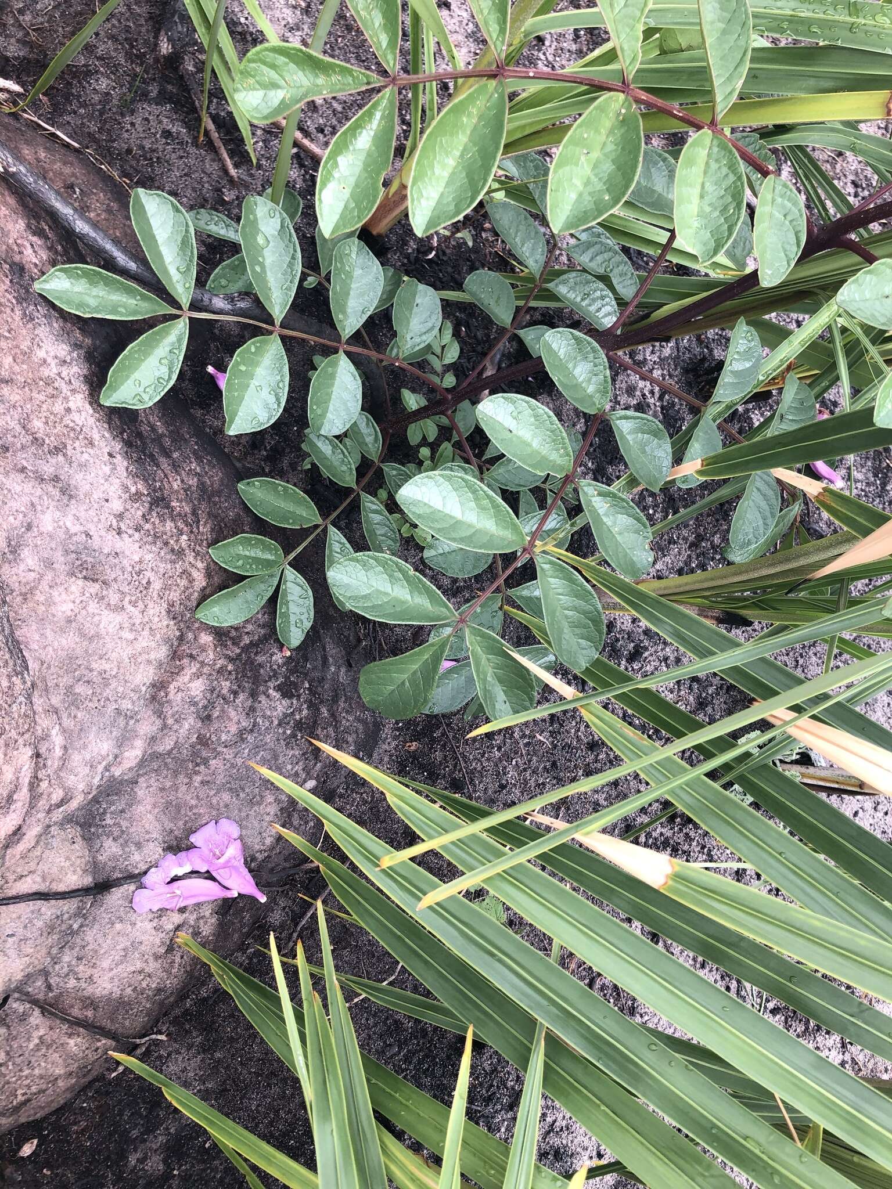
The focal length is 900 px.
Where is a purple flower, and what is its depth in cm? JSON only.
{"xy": [177, 889], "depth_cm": 46.8}
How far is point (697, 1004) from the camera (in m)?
0.313
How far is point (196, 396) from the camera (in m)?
0.487
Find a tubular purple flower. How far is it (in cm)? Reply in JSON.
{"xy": [223, 856], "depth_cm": 48.0}
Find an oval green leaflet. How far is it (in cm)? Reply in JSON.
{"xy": [458, 157], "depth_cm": 29.0}
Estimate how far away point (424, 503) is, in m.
0.353
